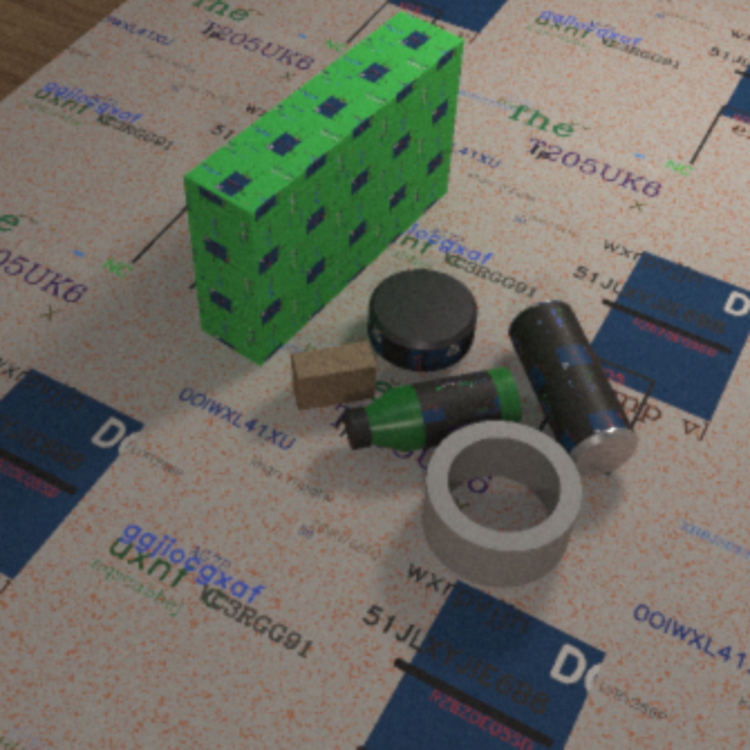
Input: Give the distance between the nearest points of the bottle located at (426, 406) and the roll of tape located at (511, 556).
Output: 8 millimetres
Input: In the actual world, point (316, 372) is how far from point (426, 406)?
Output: 86 millimetres
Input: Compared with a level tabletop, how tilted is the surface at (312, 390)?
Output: 90°
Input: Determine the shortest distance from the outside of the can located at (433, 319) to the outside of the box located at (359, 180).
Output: 35 millimetres
